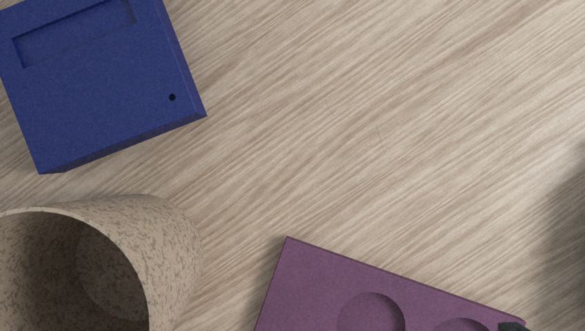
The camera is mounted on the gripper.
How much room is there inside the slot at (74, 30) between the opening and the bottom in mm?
Roughly 4 mm.

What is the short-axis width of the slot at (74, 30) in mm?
Roughly 19 mm.

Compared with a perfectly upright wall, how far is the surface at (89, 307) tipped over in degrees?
Roughly 3 degrees.

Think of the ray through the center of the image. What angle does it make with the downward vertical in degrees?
Roughly 2 degrees.

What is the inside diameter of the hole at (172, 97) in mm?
Roughly 4 mm.

